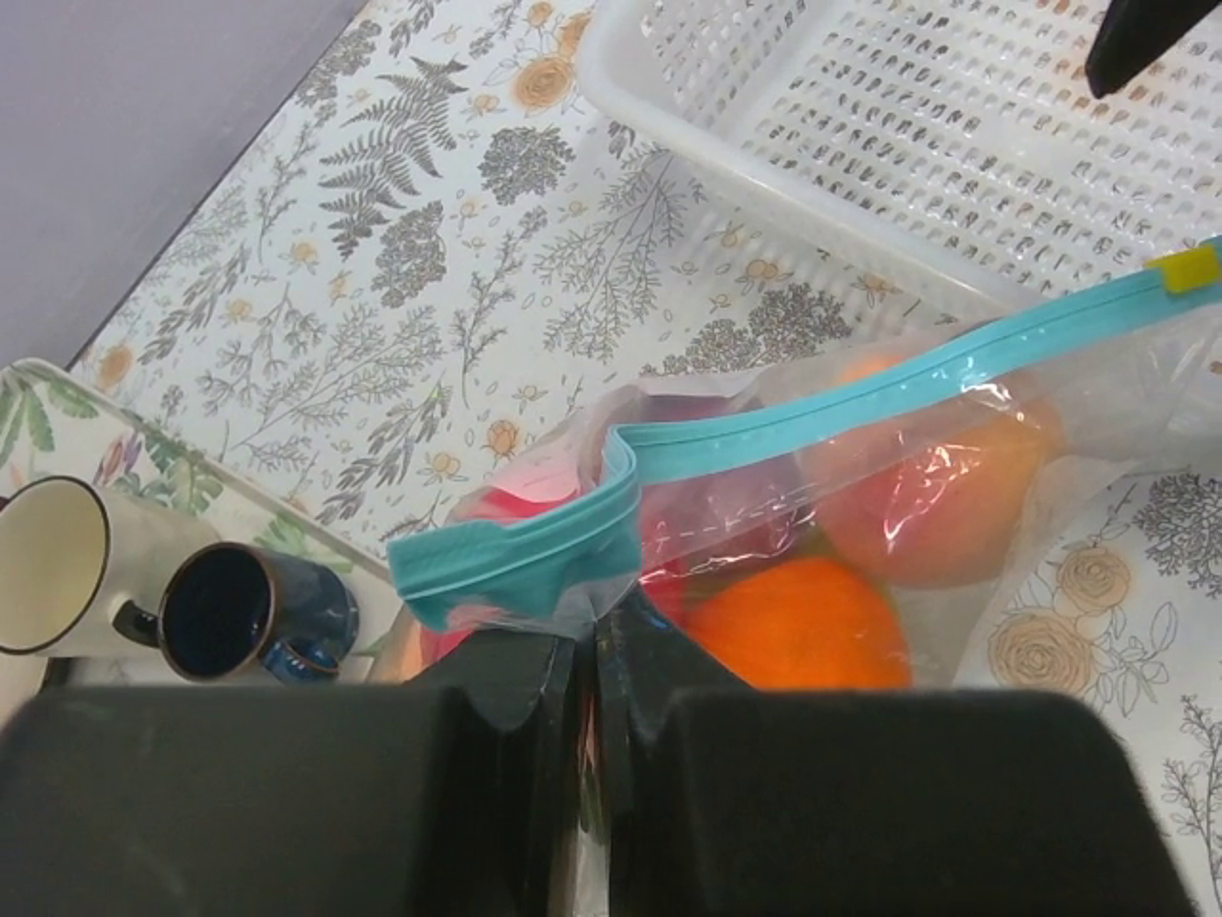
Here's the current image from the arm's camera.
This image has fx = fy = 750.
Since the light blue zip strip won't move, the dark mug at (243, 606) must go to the right in the image to meet it.
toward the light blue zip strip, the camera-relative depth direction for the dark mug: closer
